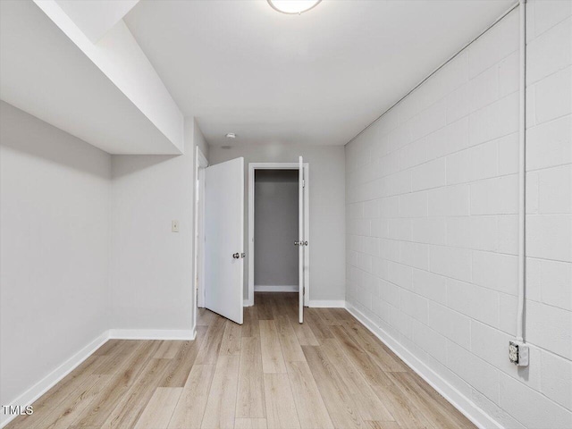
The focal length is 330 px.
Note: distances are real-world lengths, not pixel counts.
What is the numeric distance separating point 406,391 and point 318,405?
0.65 metres

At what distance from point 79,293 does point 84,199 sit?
80 cm

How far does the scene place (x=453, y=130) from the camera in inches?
84.7

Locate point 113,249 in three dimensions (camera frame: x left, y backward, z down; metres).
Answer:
(1.77, -3.34, 0.36)

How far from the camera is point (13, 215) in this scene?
6.54 ft

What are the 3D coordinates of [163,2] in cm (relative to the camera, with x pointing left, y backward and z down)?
(60, -160, -104)

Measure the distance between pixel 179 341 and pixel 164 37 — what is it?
8.78 feet

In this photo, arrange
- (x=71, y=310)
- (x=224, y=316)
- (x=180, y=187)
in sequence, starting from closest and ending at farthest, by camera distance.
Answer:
(x=71, y=310)
(x=180, y=187)
(x=224, y=316)

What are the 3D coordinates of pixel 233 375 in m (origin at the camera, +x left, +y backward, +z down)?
(0.40, -2.51, 1.24)

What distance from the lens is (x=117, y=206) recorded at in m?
3.35

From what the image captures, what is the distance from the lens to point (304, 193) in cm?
460

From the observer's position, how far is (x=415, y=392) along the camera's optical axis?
7.43ft

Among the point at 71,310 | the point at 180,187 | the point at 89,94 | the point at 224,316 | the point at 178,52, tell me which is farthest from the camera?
the point at 224,316

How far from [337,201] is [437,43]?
2.84m

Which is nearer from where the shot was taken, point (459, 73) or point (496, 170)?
point (496, 170)

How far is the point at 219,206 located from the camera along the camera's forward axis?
409 centimetres

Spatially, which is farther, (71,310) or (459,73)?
(71,310)

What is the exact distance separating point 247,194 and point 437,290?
116 inches

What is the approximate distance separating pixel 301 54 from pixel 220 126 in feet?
5.89

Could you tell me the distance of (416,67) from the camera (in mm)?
2318

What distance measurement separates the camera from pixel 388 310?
3170 millimetres

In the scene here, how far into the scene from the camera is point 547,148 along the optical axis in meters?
1.47

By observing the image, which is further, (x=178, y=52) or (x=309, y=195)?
(x=309, y=195)
